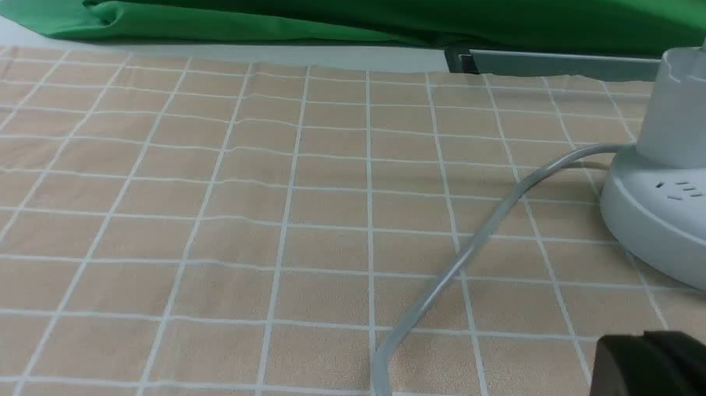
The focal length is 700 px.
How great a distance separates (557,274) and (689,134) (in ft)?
0.382

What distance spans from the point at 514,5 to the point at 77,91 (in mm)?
355

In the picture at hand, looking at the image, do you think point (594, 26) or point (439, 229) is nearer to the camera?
point (439, 229)

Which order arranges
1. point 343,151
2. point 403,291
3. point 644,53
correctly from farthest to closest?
point 644,53
point 343,151
point 403,291

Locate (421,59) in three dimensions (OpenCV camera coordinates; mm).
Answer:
(59, -120, 609)

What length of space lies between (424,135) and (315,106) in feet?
0.285

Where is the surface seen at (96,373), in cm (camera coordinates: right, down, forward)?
(-10.8, 7.4, 30.0)

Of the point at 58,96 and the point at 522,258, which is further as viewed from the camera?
the point at 58,96

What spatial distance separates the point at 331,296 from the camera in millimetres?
347

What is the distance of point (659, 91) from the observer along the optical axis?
0.402m

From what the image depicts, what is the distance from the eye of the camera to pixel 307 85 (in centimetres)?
55.5

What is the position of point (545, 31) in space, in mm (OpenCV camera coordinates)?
(167, -145, 609)

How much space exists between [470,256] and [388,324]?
2.82 inches

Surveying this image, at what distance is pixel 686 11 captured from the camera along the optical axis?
58.6cm

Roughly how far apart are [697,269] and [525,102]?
0.230 meters

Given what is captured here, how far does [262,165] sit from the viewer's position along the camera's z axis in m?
0.450

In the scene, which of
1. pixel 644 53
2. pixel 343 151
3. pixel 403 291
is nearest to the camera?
pixel 403 291

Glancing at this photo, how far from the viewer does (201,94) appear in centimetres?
53.2

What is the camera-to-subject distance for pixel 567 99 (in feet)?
1.831

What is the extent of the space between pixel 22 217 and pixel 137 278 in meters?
0.088

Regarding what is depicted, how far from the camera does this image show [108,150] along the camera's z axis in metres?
0.456

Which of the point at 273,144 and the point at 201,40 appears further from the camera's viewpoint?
the point at 201,40

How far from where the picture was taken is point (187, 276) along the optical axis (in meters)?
0.356
